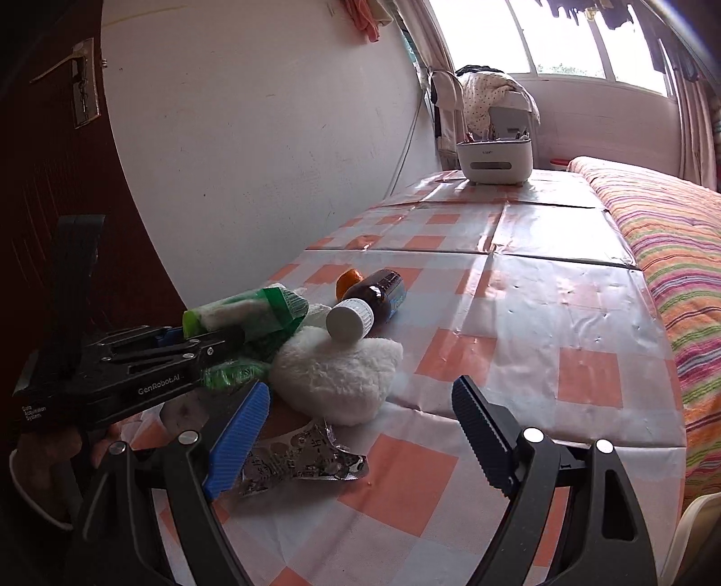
### Judging by depth only, is the spot at pixel <349, 114> nearer to the viewer than the crumpled foil wrapper near <302, 464>?
No

### Judging by depth only, is the spot at pixel <223, 273> nearer to the viewer than the spot at pixel <448, 243>?
No

### Judging by depth only, is the spot at pixel <447, 121> nearer to the viewer than the spot at pixel <257, 131>?
No

